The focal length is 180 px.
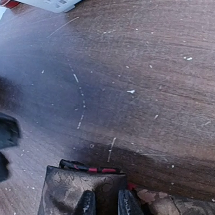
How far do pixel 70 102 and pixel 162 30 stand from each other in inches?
3.96

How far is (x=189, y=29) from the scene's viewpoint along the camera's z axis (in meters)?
0.118

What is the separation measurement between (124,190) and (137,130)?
44 mm

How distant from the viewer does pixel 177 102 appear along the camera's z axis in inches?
4.38

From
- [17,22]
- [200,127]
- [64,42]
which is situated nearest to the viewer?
[200,127]

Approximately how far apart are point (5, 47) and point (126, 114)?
307mm

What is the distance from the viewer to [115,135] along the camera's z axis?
130 millimetres

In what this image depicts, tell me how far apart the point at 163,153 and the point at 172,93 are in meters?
0.039

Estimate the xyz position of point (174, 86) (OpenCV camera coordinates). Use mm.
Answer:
(44, -14, 115)

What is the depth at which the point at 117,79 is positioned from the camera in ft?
0.467

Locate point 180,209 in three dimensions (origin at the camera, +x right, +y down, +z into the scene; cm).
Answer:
(3.9, 5.4, 8.2)

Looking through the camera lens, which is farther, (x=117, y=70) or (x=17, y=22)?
(x=17, y=22)

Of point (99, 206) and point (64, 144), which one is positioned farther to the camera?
point (64, 144)

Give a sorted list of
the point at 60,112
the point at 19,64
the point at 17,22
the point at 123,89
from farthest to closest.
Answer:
the point at 17,22
the point at 19,64
the point at 60,112
the point at 123,89

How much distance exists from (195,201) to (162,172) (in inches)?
1.13

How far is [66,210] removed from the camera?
3.70 inches

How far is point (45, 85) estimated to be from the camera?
0.635 feet

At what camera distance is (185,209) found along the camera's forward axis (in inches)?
3.16

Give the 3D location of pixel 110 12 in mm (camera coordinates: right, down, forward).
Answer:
(3, -96, 169)

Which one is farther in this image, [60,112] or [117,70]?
[60,112]

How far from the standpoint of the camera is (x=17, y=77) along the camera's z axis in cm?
24.0

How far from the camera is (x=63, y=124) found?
163 mm
